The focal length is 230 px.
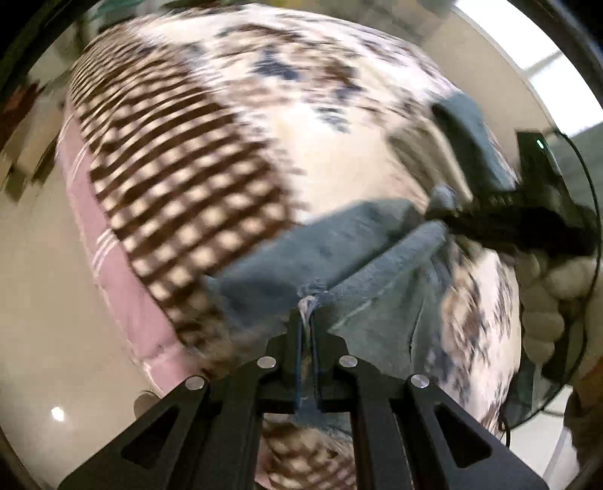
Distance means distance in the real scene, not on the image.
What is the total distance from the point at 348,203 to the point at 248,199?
0.095 m

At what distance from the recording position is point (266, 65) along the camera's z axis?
0.231 meters

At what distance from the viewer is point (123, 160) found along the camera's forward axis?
0.135m

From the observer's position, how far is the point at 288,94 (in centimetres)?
22.7

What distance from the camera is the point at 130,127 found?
141 mm

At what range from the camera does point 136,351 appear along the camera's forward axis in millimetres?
113

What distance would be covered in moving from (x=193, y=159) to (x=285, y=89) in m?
0.156

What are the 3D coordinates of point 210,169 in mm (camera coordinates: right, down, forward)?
(-75, -70, 168)

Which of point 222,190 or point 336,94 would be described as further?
point 336,94

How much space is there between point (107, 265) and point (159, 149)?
10.3 cm

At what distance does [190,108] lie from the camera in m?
0.171

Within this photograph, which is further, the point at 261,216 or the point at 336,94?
the point at 336,94

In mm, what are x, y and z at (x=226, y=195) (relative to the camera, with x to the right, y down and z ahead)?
(-59, -46, 168)

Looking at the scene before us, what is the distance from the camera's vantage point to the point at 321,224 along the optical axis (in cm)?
16.3

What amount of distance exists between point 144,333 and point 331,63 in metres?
0.448

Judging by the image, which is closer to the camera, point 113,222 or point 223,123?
point 113,222

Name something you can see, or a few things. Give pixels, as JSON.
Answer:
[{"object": "small green light", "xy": [540, 143]}, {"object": "thin black cable", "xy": [599, 216]}]

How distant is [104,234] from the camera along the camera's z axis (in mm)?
121
